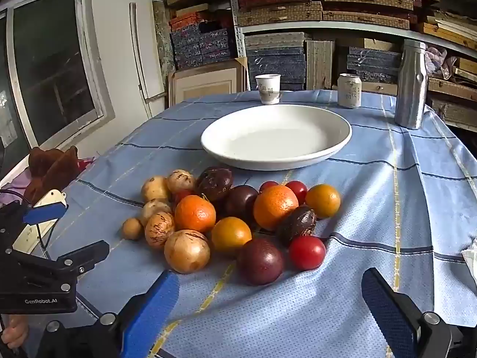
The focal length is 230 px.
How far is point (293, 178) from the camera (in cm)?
31.1
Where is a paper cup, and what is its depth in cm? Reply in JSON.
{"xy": [269, 82], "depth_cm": 56.3}
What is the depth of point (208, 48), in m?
1.335
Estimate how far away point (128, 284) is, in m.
0.186
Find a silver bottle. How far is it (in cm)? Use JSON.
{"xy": [412, 84], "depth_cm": 37.2}
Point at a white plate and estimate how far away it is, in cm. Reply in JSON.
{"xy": [263, 137], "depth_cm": 40.4}
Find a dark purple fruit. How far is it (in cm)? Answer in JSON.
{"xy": [261, 262], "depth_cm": 17.5}
